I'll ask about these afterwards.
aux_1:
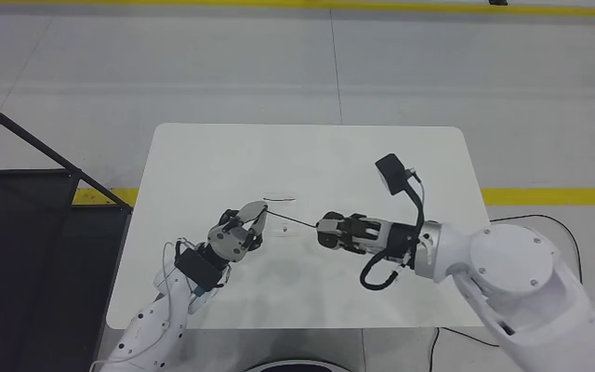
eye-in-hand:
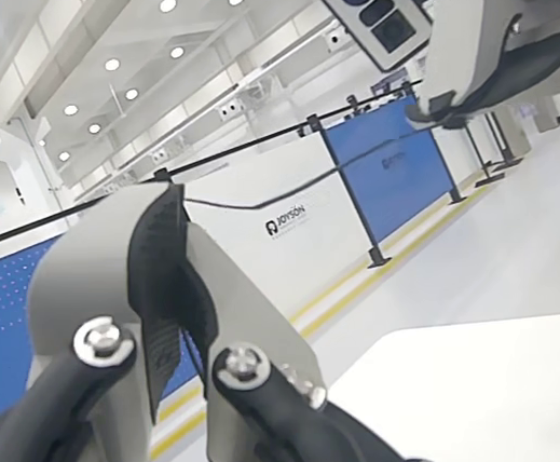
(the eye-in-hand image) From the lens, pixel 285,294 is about 10.5 feet away.
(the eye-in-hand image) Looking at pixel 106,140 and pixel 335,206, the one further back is pixel 106,140.
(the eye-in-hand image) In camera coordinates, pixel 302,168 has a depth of 11.3 feet.
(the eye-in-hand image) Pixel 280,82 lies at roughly 22.4 feet from the camera.
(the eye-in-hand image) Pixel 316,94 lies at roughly 22.1 feet from the camera.
